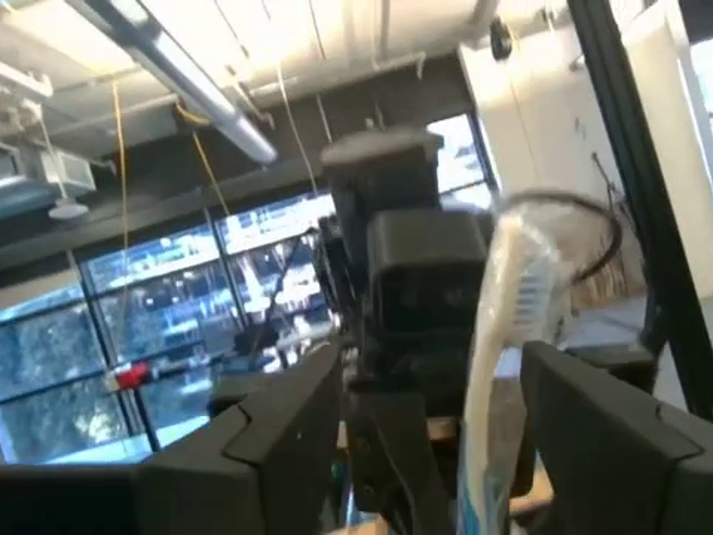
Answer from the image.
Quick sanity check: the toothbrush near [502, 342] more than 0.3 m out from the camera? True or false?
False.
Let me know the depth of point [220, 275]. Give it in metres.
4.50 m.
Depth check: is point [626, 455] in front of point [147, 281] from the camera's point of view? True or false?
True.
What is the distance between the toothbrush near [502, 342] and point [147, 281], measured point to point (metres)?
4.81 m.
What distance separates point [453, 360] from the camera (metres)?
0.20 m.
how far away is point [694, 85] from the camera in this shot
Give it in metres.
3.84 m.
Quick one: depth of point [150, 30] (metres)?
2.32 m.
